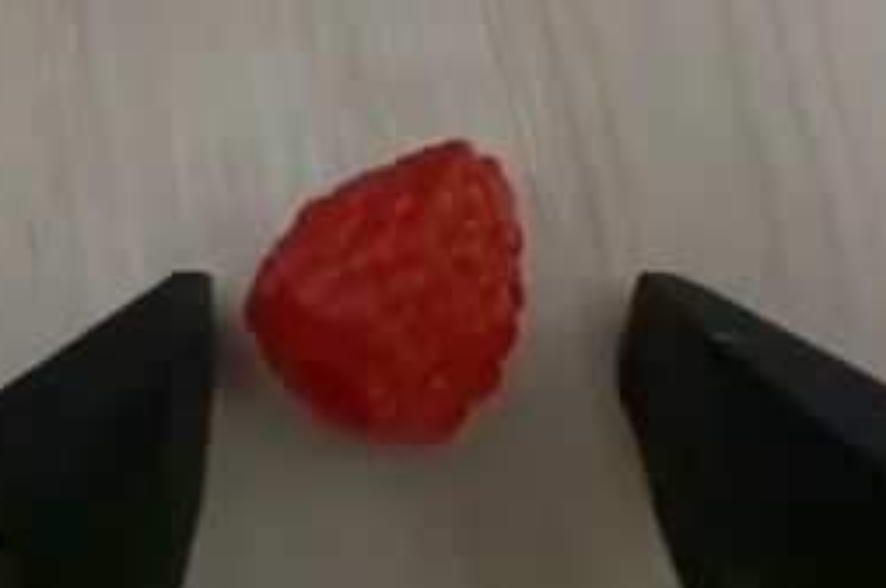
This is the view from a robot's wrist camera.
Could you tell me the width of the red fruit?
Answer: My estimate is 2.4 cm.
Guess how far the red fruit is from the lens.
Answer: Depth: 9.3 cm.
